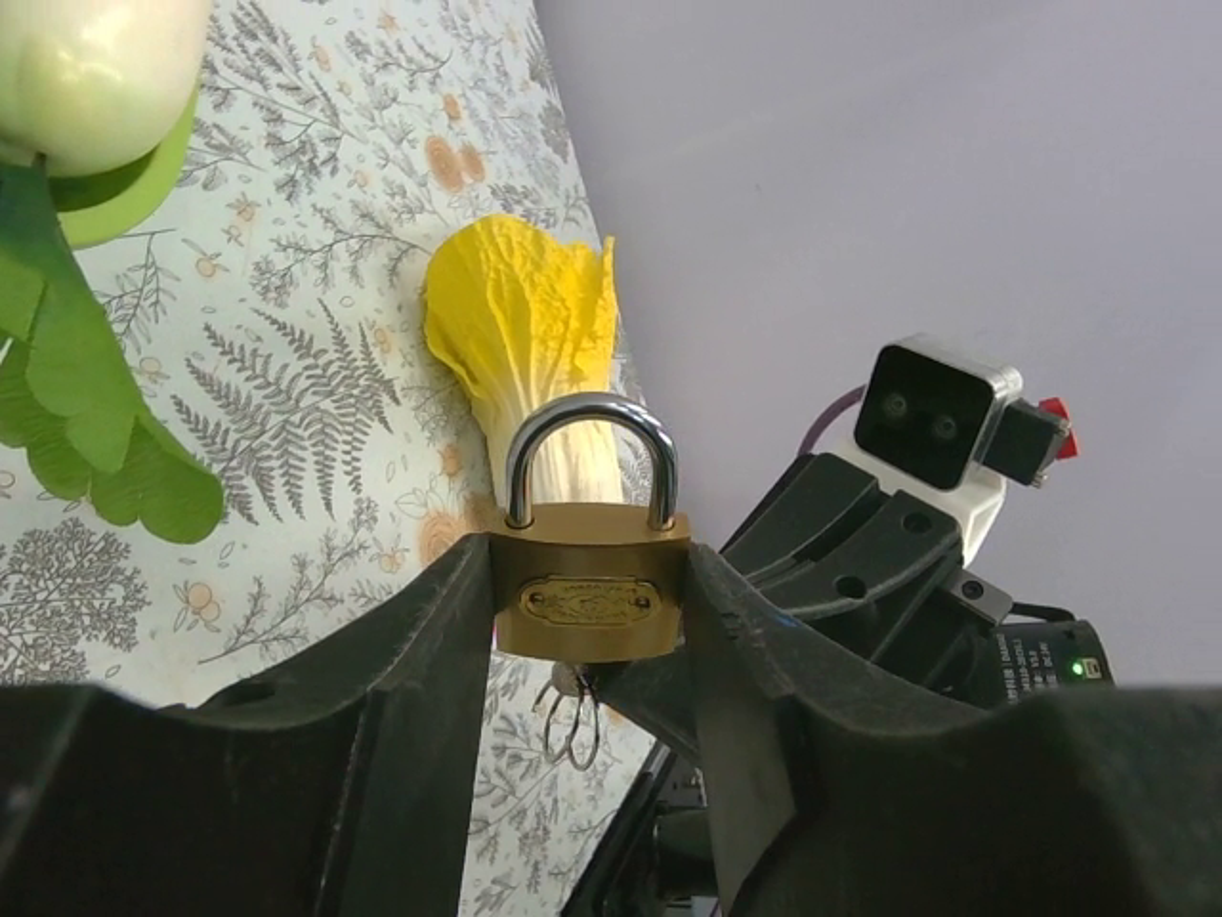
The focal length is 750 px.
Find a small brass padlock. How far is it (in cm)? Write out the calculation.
Position in the image: (587, 574)
Endpoints: (590, 394), (590, 661)
Apparent size = 661 - 394 = 267 px
Physical size ≈ 4.8 cm
Distance from the camera = focal length × physical size / apparent size = 750 × 4.8 / 267 = 13.5 cm
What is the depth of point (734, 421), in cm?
75.5
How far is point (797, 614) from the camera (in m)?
0.192
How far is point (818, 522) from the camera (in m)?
0.224
